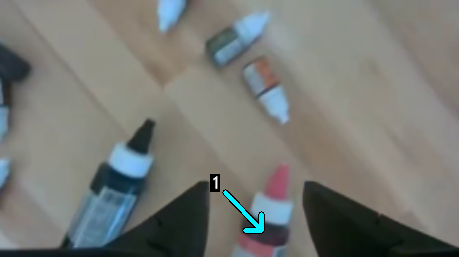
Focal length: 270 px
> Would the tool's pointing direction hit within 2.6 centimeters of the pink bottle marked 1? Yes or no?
No.
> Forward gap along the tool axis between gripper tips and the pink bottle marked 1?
About 5.1 centimeters.
